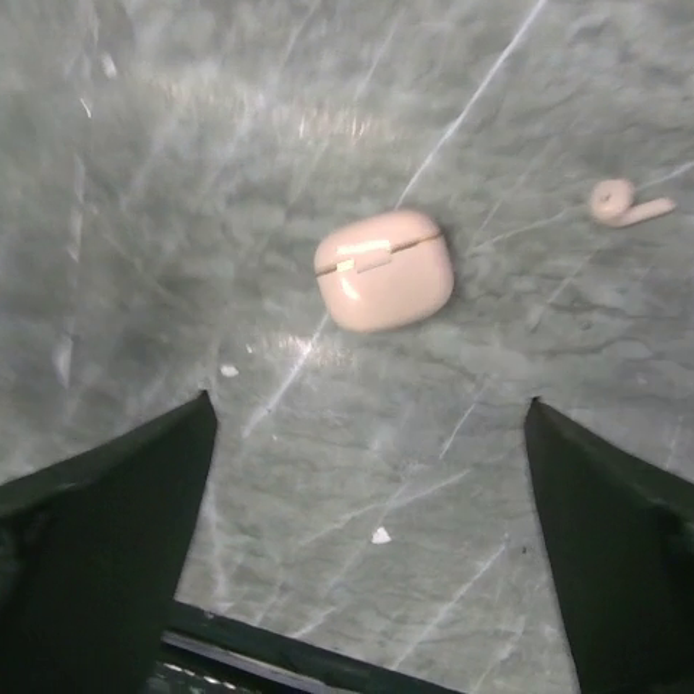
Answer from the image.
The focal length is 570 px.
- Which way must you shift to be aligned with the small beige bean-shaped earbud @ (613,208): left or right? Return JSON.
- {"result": "right"}
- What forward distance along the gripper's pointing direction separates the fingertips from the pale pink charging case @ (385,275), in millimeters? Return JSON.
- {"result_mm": 80}
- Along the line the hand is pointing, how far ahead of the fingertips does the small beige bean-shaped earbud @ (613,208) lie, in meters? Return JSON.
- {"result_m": 0.094}
